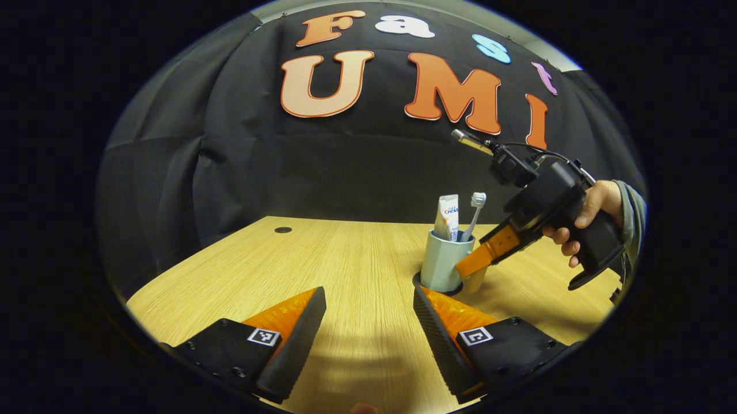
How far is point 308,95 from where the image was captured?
475 millimetres

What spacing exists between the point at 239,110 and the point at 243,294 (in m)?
0.710

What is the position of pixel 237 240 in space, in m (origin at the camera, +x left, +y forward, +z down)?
(0.388, 0.430, 0.106)

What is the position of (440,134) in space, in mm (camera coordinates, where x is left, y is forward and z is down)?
(-234, 521, -277)

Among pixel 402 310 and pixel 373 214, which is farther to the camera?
pixel 373 214

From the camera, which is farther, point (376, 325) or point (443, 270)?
point (443, 270)

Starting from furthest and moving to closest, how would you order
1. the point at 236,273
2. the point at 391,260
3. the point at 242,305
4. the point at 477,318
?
the point at 391,260
the point at 236,273
the point at 242,305
the point at 477,318

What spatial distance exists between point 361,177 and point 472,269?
17.90 inches

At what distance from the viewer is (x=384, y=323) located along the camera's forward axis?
21.4cm

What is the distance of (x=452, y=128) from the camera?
0.508 m

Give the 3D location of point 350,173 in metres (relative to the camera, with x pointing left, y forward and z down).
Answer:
(0.060, 0.583, -0.130)

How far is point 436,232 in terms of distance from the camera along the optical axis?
0.980ft

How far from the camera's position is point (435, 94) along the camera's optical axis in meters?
0.461

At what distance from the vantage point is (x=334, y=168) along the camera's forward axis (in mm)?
577

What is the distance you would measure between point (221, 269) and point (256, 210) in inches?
16.53

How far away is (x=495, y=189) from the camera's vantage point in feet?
1.942

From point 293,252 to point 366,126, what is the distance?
0.465 meters

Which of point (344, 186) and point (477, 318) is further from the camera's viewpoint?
point (344, 186)

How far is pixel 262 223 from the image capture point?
580 mm

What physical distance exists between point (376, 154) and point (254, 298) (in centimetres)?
53.8

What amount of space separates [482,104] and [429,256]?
0.627 meters

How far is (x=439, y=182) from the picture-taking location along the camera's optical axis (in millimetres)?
586

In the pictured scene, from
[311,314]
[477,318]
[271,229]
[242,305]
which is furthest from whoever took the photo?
[271,229]
